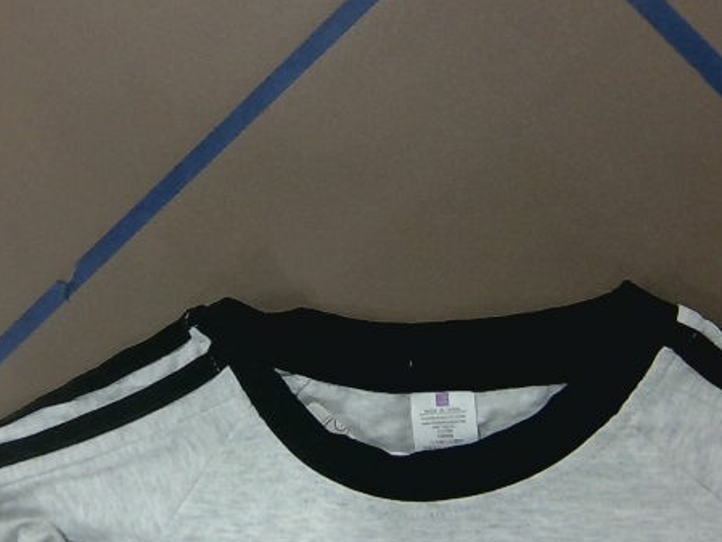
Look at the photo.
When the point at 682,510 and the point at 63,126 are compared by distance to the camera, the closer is the point at 682,510.
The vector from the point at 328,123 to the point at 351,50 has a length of thirty-two millimetres.
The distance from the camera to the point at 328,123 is three hundred sixteen millimetres.
